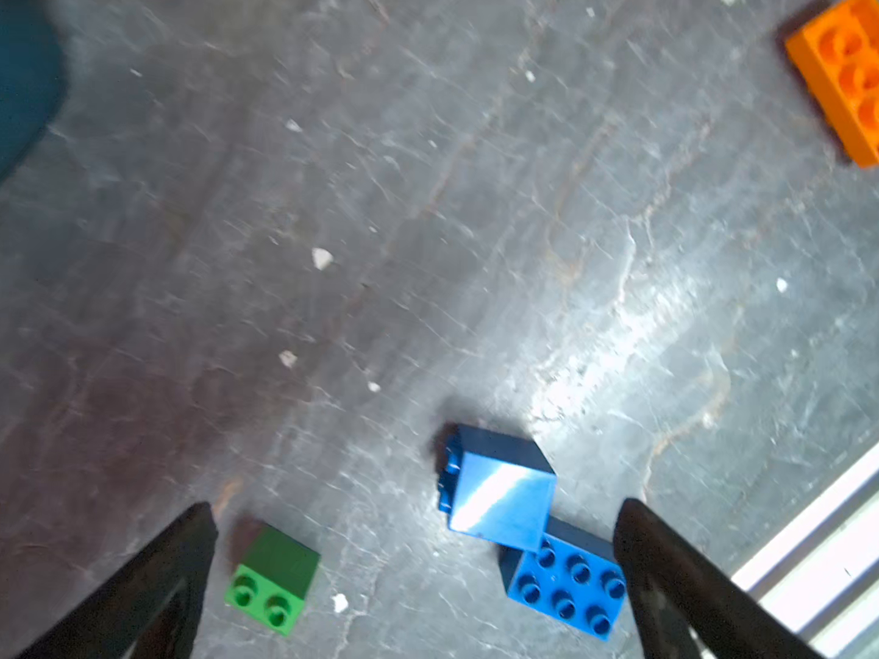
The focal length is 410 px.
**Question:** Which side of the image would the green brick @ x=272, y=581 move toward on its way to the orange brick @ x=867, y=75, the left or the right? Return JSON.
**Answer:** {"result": "right"}

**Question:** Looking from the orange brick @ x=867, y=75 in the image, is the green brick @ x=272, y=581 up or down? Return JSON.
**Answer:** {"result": "down"}

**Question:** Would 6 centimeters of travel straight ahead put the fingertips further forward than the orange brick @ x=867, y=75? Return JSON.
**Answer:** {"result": false}

